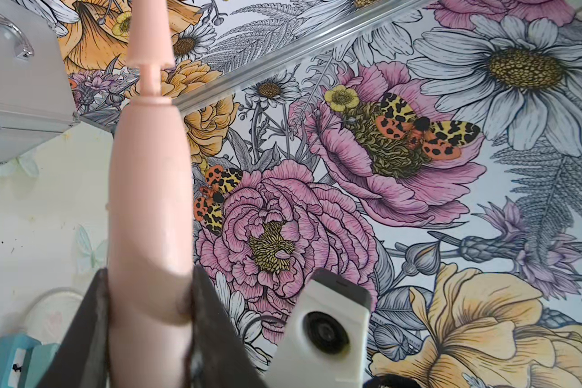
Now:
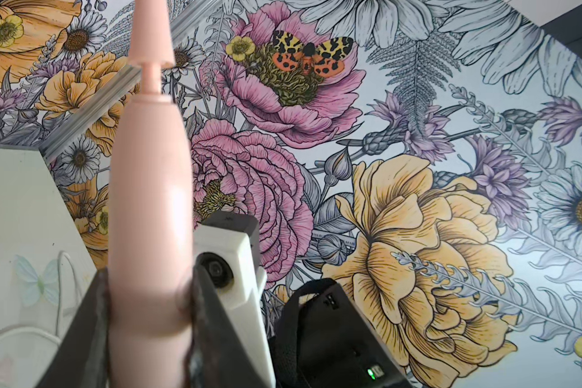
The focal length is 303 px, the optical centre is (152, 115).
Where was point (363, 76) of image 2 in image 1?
[481, 172]
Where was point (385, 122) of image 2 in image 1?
[495, 231]
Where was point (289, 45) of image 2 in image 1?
[399, 112]
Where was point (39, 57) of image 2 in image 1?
hidden
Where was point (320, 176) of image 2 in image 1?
[398, 260]
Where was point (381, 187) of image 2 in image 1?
[470, 299]
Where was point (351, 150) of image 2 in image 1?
[444, 246]
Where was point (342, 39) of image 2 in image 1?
[465, 125]
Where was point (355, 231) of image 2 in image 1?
[424, 333]
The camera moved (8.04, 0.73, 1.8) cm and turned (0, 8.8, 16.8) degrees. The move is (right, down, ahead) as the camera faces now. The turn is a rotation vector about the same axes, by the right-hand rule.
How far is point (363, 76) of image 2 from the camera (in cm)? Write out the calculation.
Match in image 1: (481, 172)
Lens distortion: small
With the camera's turn undone = (481, 172) rotated by (0, -8.8, -16.8) degrees = (396, 86)
Parallax in x = 396 - 363 = 33 px
Pixels from centre = 396 - 152 = 244 px
Depth = (focal length * move right - pixels from centre * move ahead) / parallax = (303 * 8.04 - 244 * 1.8) / 33 = (2436.12 - 439.2) / 33 = 1996.92 / 33 = 60.5 cm
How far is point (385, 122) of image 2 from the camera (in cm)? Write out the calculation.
Match in image 1: (495, 231)
Lens distortion: small, but non-square pixels can throw off triangulation
Depth ≈ 59.1 cm
